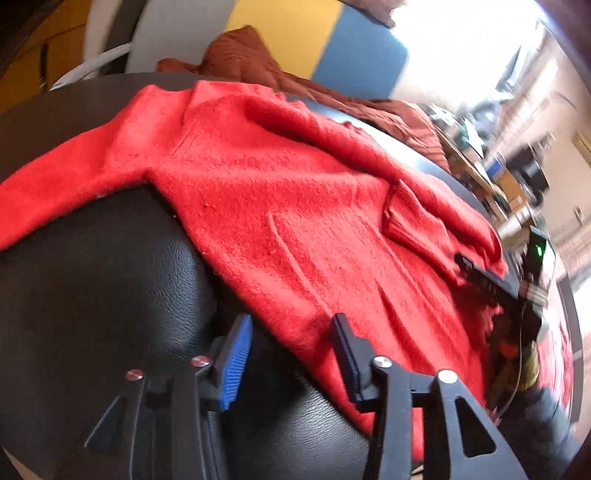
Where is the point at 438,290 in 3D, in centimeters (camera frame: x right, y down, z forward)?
(14.0, 3.1, 18.1)

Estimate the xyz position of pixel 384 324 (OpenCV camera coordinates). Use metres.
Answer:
(0.064, 0.046, 0.140)

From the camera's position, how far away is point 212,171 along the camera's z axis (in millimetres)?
148

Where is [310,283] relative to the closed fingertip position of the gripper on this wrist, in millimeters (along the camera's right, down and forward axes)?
(11, -19, 3)

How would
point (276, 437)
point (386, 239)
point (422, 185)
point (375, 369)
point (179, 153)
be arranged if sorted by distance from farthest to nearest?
1. point (422, 185)
2. point (386, 239)
3. point (179, 153)
4. point (276, 437)
5. point (375, 369)

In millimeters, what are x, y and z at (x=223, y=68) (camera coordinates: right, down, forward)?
(-184, -514, 438)

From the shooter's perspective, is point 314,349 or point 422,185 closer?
point 314,349

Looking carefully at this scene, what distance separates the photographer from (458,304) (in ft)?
0.609

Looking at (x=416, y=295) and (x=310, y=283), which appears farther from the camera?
(x=416, y=295)

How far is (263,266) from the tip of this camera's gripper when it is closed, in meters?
0.033

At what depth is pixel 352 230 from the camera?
0.176 metres

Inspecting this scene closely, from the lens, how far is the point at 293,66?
26.21 inches

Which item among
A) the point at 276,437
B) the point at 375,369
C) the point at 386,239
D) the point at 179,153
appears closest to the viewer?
the point at 375,369

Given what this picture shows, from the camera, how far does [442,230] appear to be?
0.716 ft

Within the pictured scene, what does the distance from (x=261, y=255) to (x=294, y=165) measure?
0.307 ft

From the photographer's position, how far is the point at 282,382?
4.81 inches

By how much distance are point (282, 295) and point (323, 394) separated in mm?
71

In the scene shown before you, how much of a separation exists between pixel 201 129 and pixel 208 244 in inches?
4.67

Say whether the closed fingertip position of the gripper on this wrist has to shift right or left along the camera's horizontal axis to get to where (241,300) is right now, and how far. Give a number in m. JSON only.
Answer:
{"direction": "left", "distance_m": 0.028}

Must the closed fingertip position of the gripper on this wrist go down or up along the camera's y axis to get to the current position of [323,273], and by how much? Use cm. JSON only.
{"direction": "up", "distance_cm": 2.5}

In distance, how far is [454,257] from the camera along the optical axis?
0.678 feet

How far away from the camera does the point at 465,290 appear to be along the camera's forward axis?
0.626 feet

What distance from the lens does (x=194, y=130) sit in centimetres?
16.7

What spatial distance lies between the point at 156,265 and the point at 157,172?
6.7cm

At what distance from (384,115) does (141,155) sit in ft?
1.940

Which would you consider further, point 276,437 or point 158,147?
point 158,147

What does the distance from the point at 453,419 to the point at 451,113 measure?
173.8 centimetres
